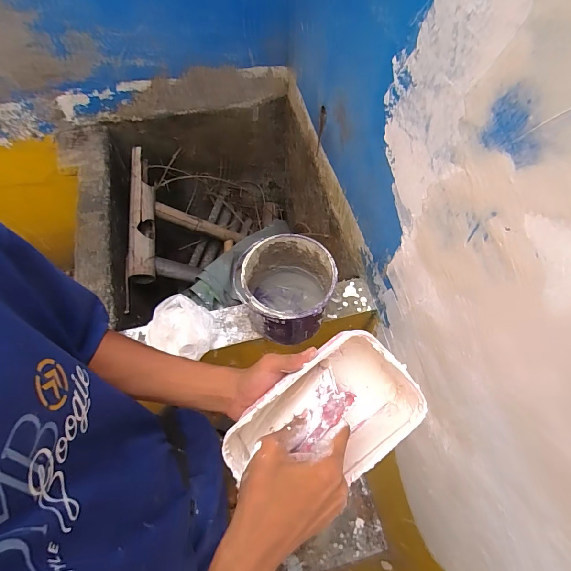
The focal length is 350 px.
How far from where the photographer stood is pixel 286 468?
26.4cm

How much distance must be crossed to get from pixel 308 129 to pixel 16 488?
1.110 m

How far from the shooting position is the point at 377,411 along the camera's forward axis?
401 millimetres

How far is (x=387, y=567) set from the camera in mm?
1119

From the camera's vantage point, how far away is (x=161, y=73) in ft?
3.544

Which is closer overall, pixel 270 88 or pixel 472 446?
pixel 472 446

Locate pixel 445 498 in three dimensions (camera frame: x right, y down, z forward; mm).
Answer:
(329, 437, 716)

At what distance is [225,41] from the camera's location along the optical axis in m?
1.087

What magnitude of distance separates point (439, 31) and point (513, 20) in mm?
125

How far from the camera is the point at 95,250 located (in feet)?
3.074

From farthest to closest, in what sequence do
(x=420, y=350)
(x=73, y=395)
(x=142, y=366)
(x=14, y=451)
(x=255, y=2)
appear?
(x=255, y=2)
(x=420, y=350)
(x=142, y=366)
(x=73, y=395)
(x=14, y=451)

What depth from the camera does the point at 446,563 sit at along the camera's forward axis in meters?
0.758

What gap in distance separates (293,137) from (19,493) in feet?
4.421

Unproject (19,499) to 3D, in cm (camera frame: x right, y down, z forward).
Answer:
(-17.3, 13.9, 22.7)

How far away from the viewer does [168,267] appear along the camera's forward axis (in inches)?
44.37

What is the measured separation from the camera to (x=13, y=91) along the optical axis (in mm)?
1010

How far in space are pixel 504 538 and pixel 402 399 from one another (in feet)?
1.201

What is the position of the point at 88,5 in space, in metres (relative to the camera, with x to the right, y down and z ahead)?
(-0.501, -0.714, 0.889)

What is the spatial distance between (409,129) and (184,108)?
0.899 meters

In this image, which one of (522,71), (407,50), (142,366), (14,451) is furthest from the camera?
(407,50)

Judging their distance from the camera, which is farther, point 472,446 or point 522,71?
point 472,446

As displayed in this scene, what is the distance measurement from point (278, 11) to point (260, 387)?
1137 mm

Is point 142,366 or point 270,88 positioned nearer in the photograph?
point 142,366
